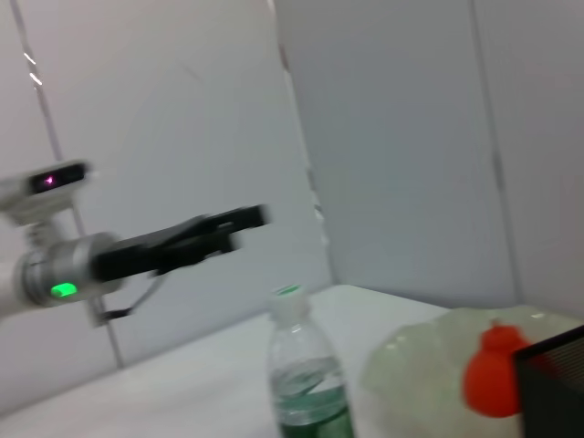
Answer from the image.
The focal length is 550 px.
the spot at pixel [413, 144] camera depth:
30.9 inches
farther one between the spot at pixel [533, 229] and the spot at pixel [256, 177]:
The spot at pixel [256, 177]
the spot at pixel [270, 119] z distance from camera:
38.4 inches
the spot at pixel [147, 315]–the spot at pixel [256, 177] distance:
11.6 inches
